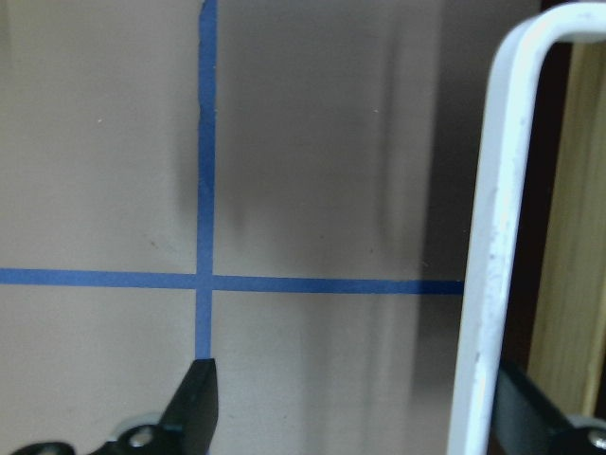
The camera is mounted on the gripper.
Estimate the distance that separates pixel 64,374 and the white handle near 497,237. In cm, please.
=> 27.9 cm
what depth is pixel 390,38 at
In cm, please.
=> 27.5 cm
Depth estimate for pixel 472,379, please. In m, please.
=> 0.135 m
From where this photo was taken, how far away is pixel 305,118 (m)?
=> 0.274 m
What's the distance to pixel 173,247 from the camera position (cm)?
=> 27.7 cm
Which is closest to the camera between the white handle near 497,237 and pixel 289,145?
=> the white handle near 497,237
